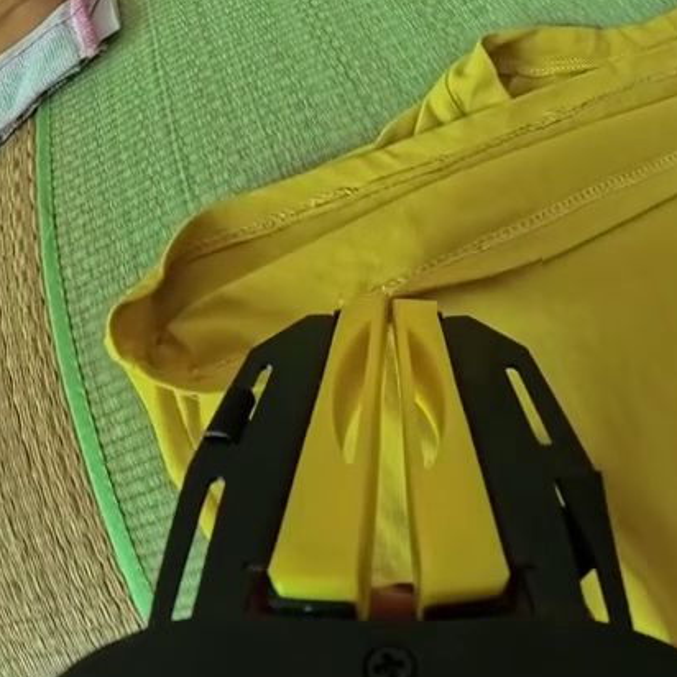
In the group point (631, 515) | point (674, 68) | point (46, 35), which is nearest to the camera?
point (631, 515)

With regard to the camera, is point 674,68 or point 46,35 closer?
point 674,68

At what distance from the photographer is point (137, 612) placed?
0.244 m

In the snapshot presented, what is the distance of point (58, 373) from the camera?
0.279m

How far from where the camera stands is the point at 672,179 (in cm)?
22.7

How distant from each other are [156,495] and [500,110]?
0.306 metres

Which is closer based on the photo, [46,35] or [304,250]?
[304,250]

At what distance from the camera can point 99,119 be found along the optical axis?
0.312 metres

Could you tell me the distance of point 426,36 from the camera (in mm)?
282

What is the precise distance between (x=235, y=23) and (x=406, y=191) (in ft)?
0.697

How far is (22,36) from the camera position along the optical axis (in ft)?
1.100

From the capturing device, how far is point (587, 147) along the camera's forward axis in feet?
0.788

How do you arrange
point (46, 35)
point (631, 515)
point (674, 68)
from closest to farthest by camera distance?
1. point (631, 515)
2. point (674, 68)
3. point (46, 35)

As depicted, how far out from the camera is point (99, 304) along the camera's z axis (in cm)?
28.1

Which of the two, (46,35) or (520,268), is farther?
(46,35)

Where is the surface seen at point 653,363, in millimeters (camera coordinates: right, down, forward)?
(170, 15, 214)

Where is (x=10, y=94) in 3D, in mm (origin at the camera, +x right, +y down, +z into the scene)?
(-288, -202, 309)

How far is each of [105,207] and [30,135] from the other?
0.134m

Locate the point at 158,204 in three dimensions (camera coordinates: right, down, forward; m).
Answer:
(-0.120, -0.087, 0.287)

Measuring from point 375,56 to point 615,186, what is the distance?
0.602 feet

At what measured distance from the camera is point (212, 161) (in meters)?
0.287

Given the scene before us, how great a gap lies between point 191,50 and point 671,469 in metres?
0.432

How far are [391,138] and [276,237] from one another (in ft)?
0.302
